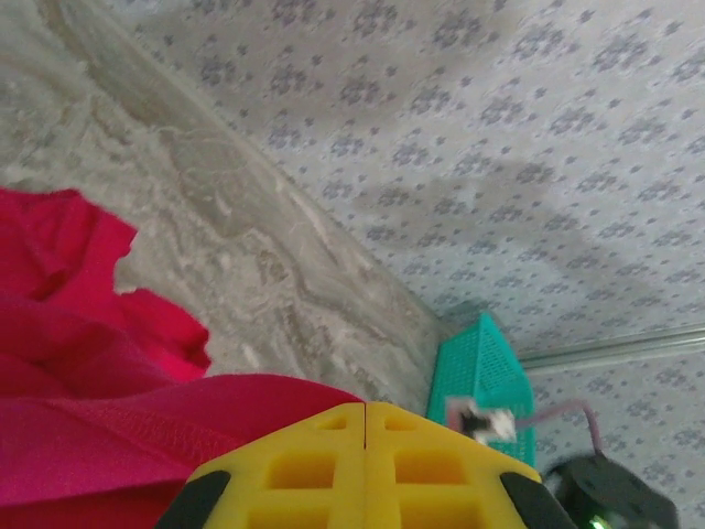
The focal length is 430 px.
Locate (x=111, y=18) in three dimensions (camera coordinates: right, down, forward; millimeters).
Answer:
(-268, -269, 465)

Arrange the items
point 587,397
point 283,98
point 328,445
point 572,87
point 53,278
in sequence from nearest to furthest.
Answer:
point 328,445 < point 53,278 < point 572,87 < point 283,98 < point 587,397

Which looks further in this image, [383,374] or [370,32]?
[383,374]

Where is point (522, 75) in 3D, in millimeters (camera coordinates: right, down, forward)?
(186, -214, 483)

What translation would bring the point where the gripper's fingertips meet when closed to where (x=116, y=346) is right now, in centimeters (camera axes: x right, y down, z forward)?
(-15.8, 1.8, 18.5)

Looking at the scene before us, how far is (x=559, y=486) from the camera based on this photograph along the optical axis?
28.0 centimetres

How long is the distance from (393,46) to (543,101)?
0.188 meters

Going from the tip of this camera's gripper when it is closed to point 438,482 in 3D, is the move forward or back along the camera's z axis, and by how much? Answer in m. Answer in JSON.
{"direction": "back", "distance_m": 0.022}

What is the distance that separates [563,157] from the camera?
56.4cm

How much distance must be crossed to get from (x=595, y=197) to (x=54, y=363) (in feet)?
2.140

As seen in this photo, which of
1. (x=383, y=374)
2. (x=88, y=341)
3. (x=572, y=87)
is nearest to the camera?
(x=88, y=341)

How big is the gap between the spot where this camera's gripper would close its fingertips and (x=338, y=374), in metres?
0.517

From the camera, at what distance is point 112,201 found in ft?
1.328

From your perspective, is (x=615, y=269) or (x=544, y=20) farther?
(x=615, y=269)

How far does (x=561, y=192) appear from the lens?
2.011 feet

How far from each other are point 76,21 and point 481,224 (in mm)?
571

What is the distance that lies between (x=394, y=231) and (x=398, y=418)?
2.132ft

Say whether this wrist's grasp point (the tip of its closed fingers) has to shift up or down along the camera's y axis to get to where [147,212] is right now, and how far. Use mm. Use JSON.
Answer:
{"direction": "up", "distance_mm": 88}

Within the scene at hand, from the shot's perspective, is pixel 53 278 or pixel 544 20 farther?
pixel 544 20

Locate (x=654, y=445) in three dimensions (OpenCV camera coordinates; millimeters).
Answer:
(557, 339, 801)

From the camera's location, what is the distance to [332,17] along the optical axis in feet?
1.494

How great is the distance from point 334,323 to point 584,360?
0.643 metres

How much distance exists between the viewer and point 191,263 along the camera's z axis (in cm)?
45.5

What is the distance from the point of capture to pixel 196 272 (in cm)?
45.8

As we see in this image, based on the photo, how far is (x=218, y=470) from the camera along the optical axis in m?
0.064

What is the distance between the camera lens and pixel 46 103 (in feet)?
1.251

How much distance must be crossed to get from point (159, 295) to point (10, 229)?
121mm
